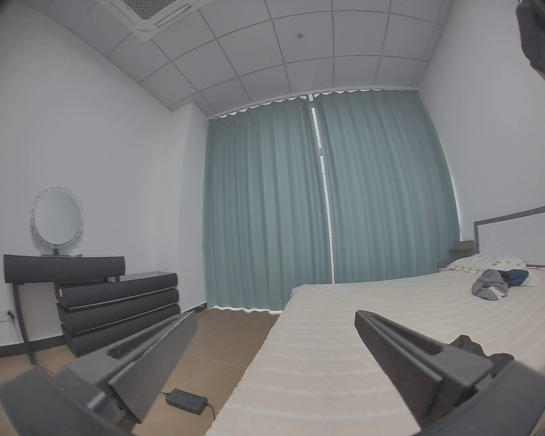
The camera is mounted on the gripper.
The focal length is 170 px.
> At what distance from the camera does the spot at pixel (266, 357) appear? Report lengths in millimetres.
Its depth is about 456 mm.
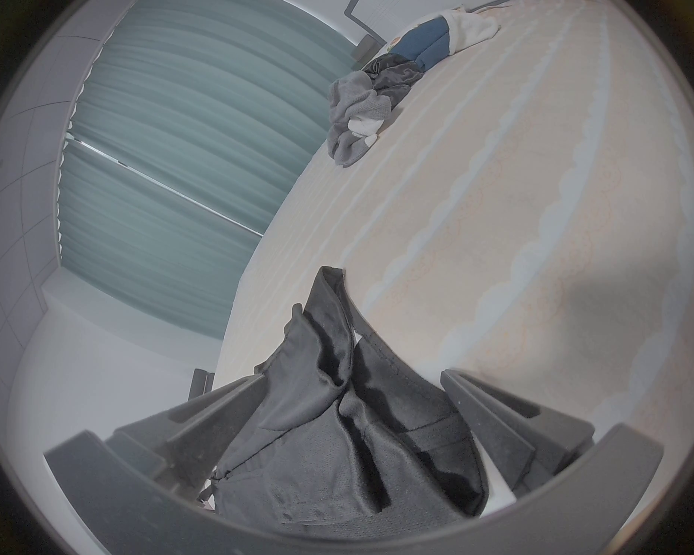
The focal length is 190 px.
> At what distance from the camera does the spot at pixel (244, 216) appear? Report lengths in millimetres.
Its depth is about 1462 mm.
